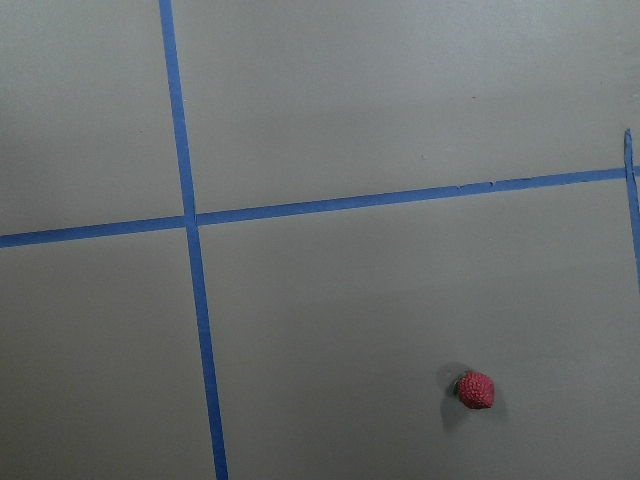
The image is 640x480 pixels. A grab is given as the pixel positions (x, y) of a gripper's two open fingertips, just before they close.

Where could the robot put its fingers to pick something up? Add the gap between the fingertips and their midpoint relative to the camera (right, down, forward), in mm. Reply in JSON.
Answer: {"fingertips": [[444, 410], [498, 366]], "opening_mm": 62, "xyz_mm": [132, 127, 406]}

